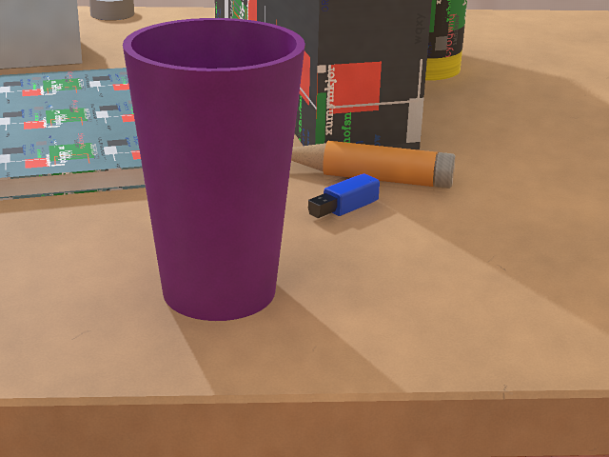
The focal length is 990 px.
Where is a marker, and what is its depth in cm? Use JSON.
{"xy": [379, 163], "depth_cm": 49.9}
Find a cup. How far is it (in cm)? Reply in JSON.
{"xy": [216, 155], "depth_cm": 34.9}
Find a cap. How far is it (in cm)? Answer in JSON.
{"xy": [111, 9], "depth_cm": 76.1}
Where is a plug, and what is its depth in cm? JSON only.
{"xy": [345, 196], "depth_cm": 46.9}
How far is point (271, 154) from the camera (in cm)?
35.9
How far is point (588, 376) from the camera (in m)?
0.36
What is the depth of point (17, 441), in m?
0.35
